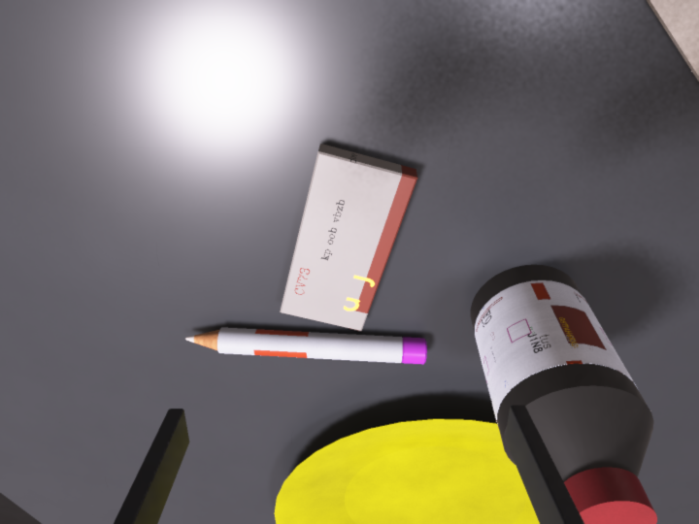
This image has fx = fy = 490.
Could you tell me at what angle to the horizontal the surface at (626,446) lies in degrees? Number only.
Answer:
54
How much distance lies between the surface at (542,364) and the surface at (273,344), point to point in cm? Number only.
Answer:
14.8
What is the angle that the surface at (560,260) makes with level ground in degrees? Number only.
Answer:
0
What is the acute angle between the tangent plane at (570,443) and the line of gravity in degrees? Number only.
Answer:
35
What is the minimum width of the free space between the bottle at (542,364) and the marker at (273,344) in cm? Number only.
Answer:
2.8
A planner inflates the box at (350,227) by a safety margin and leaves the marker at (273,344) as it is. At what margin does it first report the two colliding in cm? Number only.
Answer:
0.9
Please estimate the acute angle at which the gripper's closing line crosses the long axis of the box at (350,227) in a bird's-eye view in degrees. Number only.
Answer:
75
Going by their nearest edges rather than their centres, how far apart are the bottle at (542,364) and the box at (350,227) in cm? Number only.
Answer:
5.7
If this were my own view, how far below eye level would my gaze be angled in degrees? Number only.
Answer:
57
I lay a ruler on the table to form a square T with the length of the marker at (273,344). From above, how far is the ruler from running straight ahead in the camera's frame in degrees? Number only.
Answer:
2
